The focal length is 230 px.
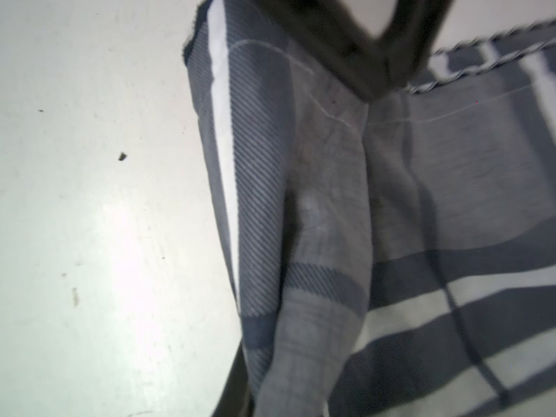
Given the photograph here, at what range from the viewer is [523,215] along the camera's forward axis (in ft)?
0.594

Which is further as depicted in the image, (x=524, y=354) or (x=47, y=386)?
(x=524, y=354)

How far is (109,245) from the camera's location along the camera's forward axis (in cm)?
12.9

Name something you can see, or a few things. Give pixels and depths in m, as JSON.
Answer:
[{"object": "pillowcase", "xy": [464, 179], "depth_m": 0.179}]

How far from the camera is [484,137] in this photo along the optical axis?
0.187m

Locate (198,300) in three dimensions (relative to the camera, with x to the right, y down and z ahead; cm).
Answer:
(-4.7, 5.0, 13.4)

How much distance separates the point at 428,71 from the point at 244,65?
0.177 m

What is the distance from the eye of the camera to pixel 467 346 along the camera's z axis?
0.163 meters

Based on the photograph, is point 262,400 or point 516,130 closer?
point 262,400

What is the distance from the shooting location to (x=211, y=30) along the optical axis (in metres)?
0.068

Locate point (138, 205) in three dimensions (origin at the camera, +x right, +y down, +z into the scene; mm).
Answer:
(-85, -1, 134)

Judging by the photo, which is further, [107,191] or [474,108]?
[474,108]

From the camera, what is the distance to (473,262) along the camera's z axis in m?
0.172

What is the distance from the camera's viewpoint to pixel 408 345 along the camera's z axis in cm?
15.3

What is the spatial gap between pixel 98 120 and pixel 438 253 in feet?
0.772

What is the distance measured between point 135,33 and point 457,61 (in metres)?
0.233

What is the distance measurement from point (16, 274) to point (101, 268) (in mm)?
46

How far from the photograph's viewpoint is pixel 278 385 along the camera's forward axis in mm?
63
